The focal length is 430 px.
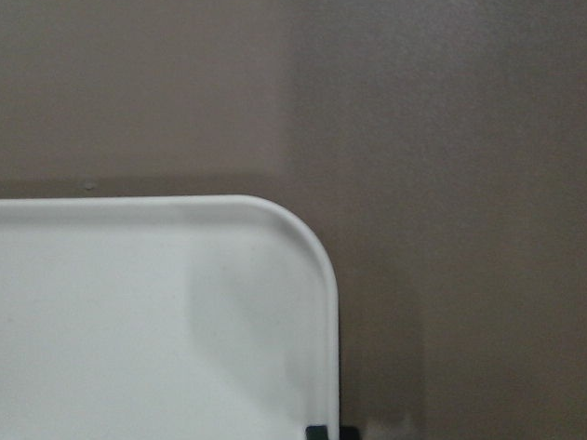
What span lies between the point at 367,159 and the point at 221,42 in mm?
73

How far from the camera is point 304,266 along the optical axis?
155mm

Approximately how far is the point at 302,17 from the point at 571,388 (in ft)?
0.519

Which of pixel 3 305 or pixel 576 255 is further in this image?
pixel 3 305

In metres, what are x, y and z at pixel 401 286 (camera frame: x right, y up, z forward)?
(0.039, -0.024, 0.154)

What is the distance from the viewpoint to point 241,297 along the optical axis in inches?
6.26

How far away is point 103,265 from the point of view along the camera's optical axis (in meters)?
0.170

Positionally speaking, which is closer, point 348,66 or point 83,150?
point 348,66

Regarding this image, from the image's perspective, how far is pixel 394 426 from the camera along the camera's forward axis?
15.8 cm

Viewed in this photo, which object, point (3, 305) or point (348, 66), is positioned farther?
point (3, 305)

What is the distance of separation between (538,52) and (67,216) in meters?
0.180

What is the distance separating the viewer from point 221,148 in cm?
16.9

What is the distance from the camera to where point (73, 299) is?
173 mm

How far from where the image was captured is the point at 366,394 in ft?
0.524

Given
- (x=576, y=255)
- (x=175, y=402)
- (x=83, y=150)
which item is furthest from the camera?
(x=83, y=150)

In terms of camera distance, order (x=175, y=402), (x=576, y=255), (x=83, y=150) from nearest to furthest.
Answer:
(x=576, y=255) < (x=175, y=402) < (x=83, y=150)

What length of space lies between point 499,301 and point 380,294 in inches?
1.55

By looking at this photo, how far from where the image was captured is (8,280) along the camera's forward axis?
7.05 inches

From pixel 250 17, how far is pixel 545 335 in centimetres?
15.4

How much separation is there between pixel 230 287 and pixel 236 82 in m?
0.079

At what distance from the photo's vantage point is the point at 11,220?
177 mm

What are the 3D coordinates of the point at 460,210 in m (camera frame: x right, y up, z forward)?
(0.057, 0.003, 0.147)

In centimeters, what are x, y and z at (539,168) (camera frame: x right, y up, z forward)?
(8.0, 1.7, 14.0)
